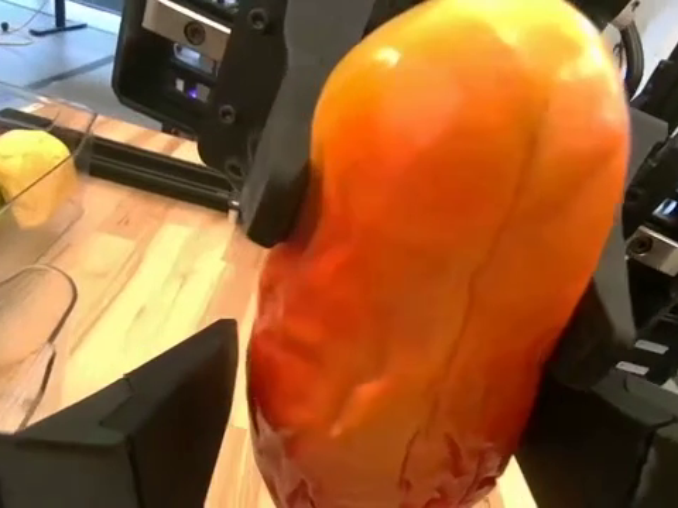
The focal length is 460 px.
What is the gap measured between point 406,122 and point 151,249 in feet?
1.48

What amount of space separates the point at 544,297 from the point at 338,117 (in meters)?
0.04

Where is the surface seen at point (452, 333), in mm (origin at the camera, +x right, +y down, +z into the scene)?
(17, 12, 67)

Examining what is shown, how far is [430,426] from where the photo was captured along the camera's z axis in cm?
7.5

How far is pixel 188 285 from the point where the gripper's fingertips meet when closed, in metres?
0.36

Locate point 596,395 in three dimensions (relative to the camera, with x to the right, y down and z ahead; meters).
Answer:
(0.039, 0.022, 0.070)

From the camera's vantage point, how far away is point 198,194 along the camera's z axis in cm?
55.8

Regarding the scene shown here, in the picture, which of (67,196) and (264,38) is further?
(67,196)

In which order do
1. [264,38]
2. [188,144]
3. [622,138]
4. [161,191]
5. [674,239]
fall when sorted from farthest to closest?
[188,144] > [161,191] > [674,239] > [264,38] > [622,138]

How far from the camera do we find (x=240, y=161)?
0.12 meters

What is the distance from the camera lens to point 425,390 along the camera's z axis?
72 millimetres

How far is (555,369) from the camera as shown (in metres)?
0.07

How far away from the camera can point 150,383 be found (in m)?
0.07

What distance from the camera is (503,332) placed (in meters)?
0.07

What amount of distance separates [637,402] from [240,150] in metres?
0.10

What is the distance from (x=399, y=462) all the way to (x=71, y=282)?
382 mm

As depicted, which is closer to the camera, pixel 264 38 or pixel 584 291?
pixel 584 291

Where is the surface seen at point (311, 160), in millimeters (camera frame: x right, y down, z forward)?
(-4, -13, 64)

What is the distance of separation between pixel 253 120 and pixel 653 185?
0.337 feet

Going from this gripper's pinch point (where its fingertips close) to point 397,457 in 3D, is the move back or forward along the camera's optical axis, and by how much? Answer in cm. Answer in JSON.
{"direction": "back", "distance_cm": 3.2}

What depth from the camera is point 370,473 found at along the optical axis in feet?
0.26

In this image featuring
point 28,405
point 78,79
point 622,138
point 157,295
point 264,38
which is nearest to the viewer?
point 622,138

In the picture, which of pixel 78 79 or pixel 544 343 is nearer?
pixel 544 343

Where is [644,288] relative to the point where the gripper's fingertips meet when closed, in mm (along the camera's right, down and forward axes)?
(87, -10, 32)

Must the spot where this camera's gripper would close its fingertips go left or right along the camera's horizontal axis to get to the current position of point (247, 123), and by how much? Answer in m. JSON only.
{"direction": "left", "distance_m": 0.031}

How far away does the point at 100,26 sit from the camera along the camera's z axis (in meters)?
4.08

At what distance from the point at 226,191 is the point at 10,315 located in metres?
0.29
